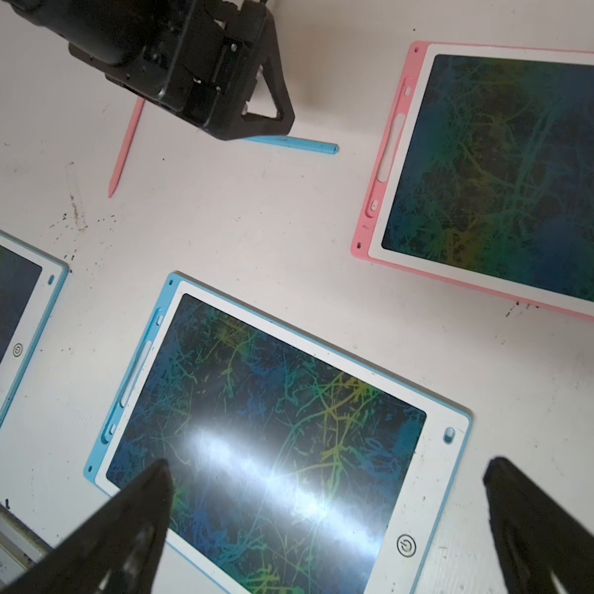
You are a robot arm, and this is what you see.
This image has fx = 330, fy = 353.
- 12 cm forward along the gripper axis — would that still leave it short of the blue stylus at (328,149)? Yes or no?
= yes
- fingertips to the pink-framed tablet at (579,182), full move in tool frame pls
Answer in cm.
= right 18.8 / up 4.7 / forward 19.1
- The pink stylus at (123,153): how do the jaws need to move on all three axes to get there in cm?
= left 21.7 / up 5.3 / forward 32.3
